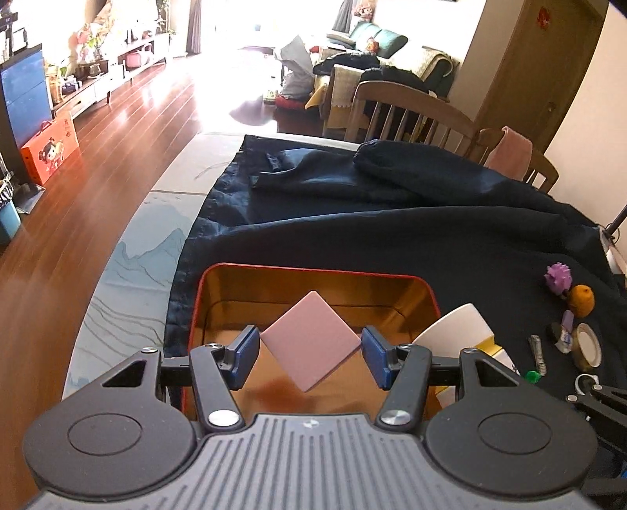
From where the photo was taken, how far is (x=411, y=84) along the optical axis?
4.992 feet

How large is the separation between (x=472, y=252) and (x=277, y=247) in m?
0.256

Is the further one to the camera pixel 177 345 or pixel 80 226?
pixel 80 226

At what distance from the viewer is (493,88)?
1.571 metres

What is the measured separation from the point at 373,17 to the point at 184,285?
4704 mm

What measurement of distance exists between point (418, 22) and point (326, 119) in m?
1.623

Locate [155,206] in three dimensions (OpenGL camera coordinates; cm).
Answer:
(-18.7, 6.8, -31.8)

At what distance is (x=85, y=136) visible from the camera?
1.663 m

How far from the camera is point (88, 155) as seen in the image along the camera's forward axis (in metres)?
1.538

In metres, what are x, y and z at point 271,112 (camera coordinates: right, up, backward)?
(-0.327, 1.285, -2.279)

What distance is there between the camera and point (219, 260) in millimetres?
272

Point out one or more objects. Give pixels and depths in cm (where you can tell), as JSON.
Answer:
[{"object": "small tube", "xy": [537, 355], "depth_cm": 27.2}, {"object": "bottle", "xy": [458, 330], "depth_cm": 13.2}, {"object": "purple spiky toy", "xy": [558, 277], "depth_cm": 33.6}, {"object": "dark blue cloth", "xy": [392, 235], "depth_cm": 31.6}, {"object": "open red tin", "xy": [313, 274], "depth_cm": 22.7}, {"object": "orange ball", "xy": [582, 300]}]

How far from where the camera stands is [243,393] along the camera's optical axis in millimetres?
206

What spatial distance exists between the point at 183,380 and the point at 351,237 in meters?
0.237

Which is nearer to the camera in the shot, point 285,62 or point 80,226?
point 80,226

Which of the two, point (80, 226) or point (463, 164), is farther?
point (80, 226)

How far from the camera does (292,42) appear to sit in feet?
5.991

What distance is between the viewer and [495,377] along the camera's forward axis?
0.073 m
